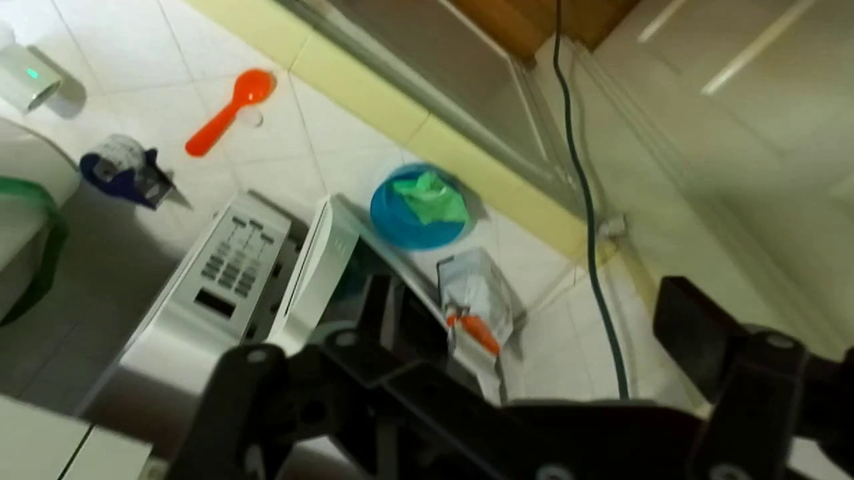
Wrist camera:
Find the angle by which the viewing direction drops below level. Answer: 52°
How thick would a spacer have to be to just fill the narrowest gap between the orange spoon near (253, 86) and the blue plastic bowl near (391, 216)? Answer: 0.166 m
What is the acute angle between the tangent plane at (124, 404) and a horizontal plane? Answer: 5°
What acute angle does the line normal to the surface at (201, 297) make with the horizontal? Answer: 2°
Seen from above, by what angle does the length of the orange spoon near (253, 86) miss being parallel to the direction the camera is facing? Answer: 50°
